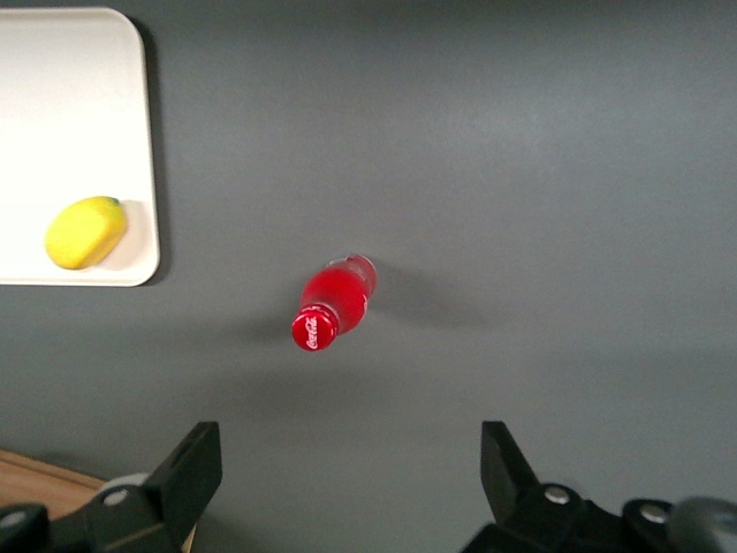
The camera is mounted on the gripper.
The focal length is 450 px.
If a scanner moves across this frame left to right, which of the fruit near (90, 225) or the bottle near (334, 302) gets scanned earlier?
the fruit
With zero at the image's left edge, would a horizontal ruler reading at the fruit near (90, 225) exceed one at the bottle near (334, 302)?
no
